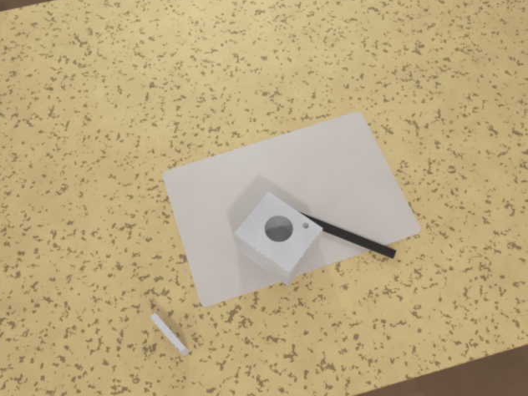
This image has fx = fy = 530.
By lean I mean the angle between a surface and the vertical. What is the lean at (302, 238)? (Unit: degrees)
about 90 deg
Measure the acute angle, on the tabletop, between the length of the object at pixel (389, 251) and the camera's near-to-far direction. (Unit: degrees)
about 64 deg
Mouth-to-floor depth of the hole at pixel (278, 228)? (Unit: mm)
about 45 mm
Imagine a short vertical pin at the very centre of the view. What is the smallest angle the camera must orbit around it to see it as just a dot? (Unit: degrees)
about 25 deg
